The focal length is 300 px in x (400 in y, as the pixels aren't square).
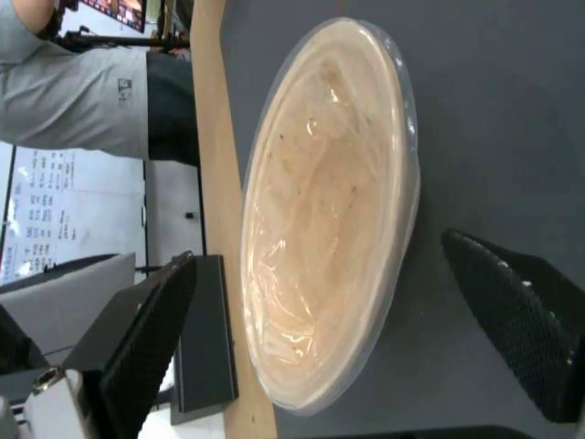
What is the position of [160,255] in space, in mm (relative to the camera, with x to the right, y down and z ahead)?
(-1120, 218, 2493)

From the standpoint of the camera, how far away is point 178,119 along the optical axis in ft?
3.92

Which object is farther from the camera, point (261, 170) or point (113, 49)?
point (113, 49)

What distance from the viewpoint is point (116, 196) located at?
232.6 cm

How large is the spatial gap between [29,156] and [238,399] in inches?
98.89

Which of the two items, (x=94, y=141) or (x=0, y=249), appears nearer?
(x=94, y=141)

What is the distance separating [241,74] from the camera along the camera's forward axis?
1.719ft

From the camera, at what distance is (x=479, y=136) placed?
6.97 inches

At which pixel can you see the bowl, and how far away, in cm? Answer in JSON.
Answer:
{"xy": [329, 214], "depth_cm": 22.3}

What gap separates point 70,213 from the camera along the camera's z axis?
83.83 inches

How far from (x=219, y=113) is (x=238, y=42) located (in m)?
0.13

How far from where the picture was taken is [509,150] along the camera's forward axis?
6.43 inches

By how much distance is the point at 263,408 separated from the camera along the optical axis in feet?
1.40

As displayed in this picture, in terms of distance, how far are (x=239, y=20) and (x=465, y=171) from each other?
1.595ft

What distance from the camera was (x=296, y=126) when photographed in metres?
0.22

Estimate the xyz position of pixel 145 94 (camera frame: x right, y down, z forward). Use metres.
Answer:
(-0.556, -0.355, 1.107)

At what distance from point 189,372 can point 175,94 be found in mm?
932

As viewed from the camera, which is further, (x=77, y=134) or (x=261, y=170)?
(x=77, y=134)
